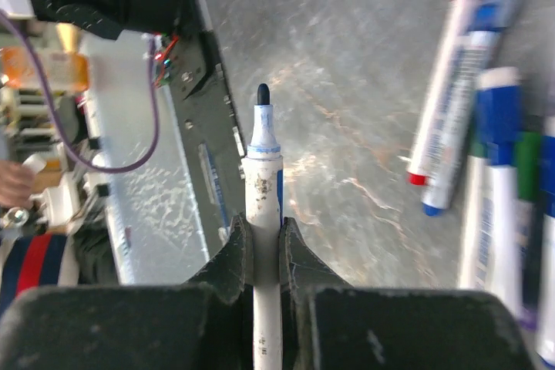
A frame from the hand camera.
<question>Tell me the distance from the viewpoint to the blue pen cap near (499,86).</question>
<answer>Around 13.9 centimetres.</answer>
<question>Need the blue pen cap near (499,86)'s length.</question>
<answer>Around 4.1 centimetres.</answer>
